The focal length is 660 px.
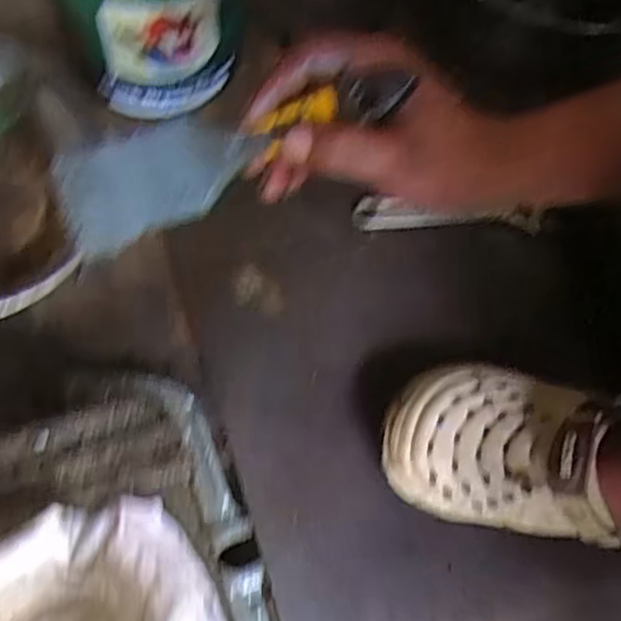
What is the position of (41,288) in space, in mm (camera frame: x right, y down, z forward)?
(-206, -17, 492)

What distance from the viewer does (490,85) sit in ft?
2.078

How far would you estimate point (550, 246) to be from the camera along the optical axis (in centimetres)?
60.0

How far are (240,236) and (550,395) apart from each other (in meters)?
0.278

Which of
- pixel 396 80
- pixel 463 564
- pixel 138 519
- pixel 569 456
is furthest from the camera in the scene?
pixel 463 564

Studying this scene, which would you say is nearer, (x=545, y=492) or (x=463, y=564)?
(x=545, y=492)

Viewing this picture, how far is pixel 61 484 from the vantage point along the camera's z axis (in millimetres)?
389

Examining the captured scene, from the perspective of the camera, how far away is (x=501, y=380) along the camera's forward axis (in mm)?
511

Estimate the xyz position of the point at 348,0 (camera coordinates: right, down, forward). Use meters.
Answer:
(0.038, -0.318, 0.683)

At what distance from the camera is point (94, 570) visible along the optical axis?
14.06 inches

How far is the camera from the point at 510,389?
0.508 m

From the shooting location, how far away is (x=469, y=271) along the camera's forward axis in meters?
0.604

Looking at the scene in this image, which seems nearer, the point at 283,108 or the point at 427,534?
the point at 283,108

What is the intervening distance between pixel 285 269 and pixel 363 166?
0.282 meters

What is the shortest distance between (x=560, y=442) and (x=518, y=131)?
23.7cm

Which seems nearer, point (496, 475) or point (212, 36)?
point (496, 475)

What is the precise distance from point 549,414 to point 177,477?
275 millimetres

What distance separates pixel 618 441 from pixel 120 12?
47.2 cm

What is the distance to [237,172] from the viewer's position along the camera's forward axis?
0.323m

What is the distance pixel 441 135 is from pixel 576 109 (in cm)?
8.5

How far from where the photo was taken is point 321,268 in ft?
1.915

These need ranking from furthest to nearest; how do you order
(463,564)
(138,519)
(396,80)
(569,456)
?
(463,564), (569,456), (138,519), (396,80)

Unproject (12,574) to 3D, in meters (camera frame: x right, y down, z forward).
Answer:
(-0.159, 0.140, 0.338)
